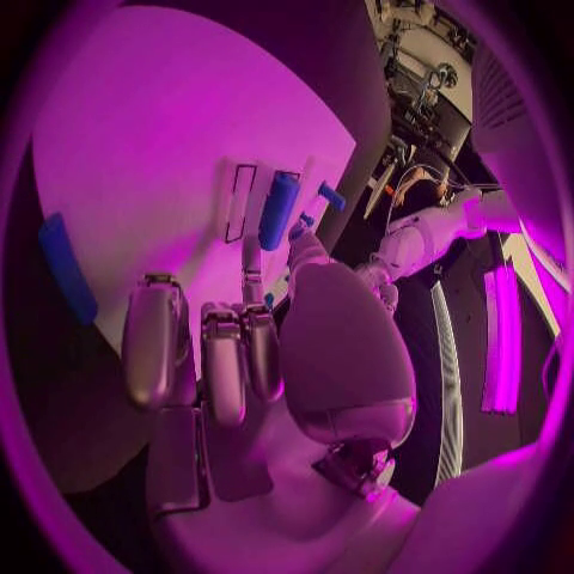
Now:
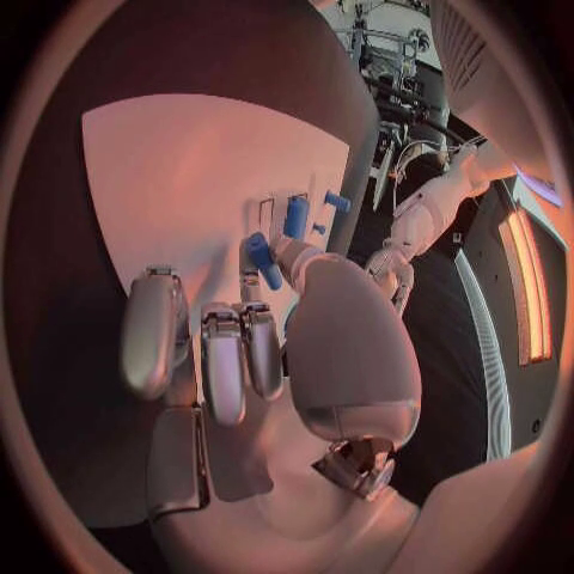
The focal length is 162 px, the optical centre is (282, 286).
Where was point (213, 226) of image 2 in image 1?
[175, 182]
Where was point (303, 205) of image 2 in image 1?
[292, 186]
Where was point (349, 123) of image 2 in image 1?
[361, 120]
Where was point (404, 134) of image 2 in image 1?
[410, 156]
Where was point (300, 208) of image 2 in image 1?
[288, 189]
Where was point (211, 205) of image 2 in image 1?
[175, 153]
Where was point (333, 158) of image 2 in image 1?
[336, 149]
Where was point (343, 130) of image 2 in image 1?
[353, 124]
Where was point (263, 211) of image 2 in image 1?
[241, 177]
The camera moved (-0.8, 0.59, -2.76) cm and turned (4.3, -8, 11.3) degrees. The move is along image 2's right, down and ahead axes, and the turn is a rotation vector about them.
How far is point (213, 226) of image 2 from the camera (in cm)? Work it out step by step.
In image 1: (175, 182)
Lens distortion: too large to triangulate
Depth by eye ≈ 12.0 cm
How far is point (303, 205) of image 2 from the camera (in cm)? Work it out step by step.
In image 1: (292, 186)
Lens distortion: too large to triangulate
Depth by eye ≈ 16.5 cm
